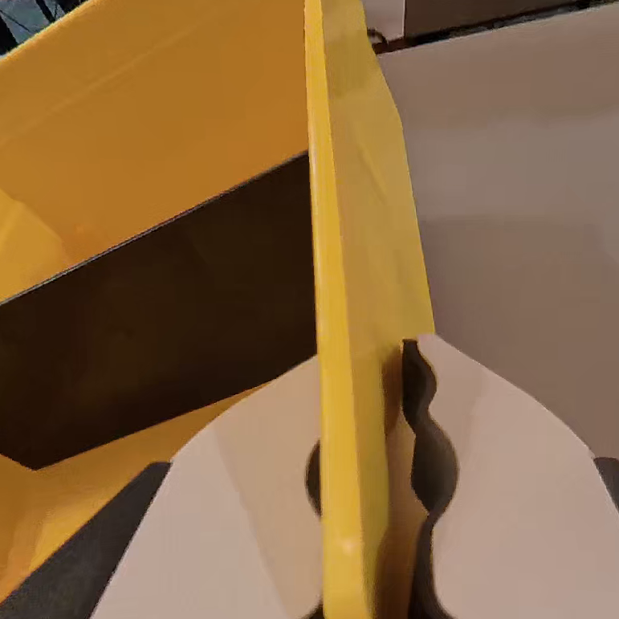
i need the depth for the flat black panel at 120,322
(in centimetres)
Along the camera's viewing axis, the flat black panel at 120,322 is 23.3 centimeters out.
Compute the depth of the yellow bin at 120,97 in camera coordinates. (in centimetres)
Measured from the camera, the yellow bin at 120,97 is 32.6 centimeters away.
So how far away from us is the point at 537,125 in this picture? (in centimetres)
The camera depth at the point at 537,125 is 37.3 centimeters.
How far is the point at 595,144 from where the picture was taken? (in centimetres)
From the lens, the point at 595,144 is about 34.5 centimeters away.
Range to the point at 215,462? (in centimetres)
Seen from the camera, the point at 215,462 lies at a depth of 9.5 centimeters.
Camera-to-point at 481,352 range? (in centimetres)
The camera depth at the point at 481,352 is 26.5 centimeters.
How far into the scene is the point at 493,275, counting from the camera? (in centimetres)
Relative to the camera, the point at 493,275 sits at a depth of 29.6 centimeters.
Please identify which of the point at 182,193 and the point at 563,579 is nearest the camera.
Of the point at 182,193 and the point at 563,579, nearest the camera position is the point at 563,579.
